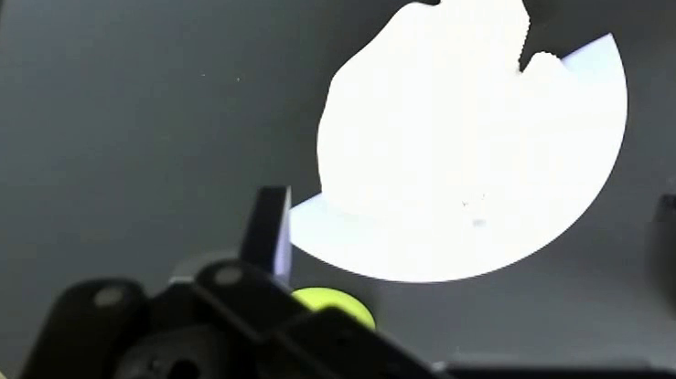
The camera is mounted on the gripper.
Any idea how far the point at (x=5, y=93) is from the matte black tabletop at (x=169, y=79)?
117 mm.
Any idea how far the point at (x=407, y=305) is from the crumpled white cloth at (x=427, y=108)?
176 mm.
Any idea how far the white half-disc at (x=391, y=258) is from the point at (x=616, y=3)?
233 mm.
